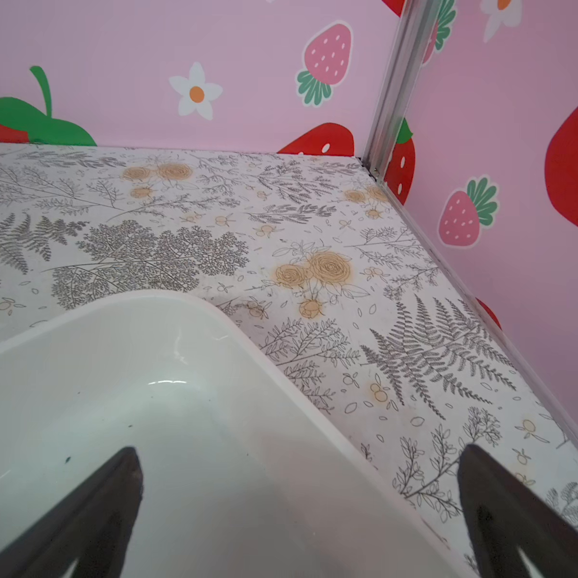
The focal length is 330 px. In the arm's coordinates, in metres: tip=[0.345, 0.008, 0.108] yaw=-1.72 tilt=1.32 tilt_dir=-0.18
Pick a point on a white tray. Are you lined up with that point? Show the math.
White tray: at (192, 300)
Spot straight below the gripper: (268, 548)
Offset right in the picture ≈ -0.050 m
Offset up in the picture ≈ 0.084 m
Picture right, in the arm's axes = (cos(yaw), sin(yaw)) = (cos(-1.72), sin(-1.72)) = (-0.149, -0.989)
Picture up, in the arm's axes = (-sin(yaw), cos(yaw)) = (0.989, -0.149)
Move = offset right × picture right + offset up × picture up = -0.050 × (-0.149, -0.989) + 0.084 × (0.989, -0.149) = (0.091, 0.037) m
New position = tip + move = (0.345, 0.008) + (0.091, 0.037) = (0.436, 0.045) m
Length of the move = √(0.091² + 0.037²) = 0.098 m
Lined up (within 0.02 m)? 0.098 ≥ 0.02, so no
